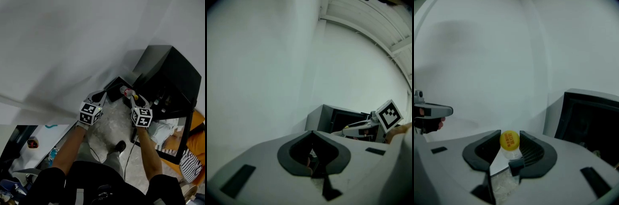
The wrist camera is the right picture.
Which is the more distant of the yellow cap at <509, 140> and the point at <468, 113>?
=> point at <468, 113>
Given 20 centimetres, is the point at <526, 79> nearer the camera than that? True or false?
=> false
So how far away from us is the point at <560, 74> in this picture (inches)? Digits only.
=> 17.7
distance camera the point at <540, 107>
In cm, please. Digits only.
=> 61.0
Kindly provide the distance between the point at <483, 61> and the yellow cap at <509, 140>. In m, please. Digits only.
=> 0.407
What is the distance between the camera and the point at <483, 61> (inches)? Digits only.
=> 11.9
